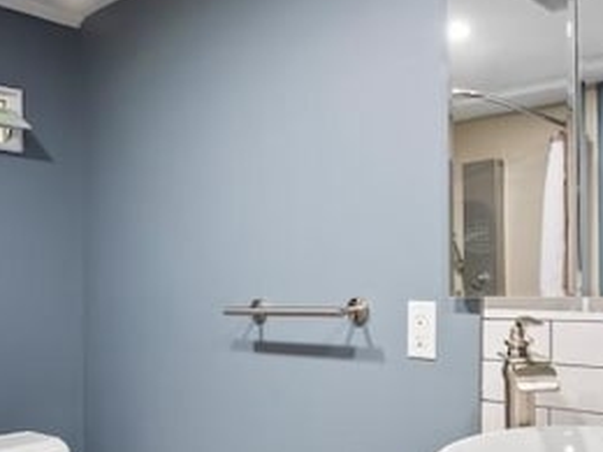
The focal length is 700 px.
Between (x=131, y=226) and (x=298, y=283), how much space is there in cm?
84

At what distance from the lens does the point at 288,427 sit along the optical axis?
1837 millimetres

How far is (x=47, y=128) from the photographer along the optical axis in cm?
267

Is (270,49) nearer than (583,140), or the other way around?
(583,140)

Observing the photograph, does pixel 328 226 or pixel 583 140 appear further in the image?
pixel 328 226

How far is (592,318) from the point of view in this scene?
48.9 inches

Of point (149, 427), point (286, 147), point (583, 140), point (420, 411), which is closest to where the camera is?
point (583, 140)

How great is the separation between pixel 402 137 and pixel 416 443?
696mm

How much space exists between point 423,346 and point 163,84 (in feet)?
4.22

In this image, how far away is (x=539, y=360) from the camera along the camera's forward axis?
4.13ft

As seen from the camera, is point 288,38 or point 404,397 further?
point 288,38

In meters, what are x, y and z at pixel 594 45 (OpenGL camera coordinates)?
(0.55, 0.34, -1.28)

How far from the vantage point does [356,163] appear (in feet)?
5.66

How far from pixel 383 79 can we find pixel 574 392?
0.84 m

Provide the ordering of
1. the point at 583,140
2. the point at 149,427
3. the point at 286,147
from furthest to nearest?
the point at 149,427 → the point at 286,147 → the point at 583,140

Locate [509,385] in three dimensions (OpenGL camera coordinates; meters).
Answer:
(0.39, -0.30, -1.24)

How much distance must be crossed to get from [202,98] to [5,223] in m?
0.83

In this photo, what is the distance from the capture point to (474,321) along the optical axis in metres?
1.44

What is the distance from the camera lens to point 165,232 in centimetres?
232

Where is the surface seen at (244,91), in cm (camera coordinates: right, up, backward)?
(-14, 36, -206)

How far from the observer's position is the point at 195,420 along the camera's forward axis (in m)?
2.14

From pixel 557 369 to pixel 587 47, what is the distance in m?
0.62

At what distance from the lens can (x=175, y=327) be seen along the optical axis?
88.8 inches
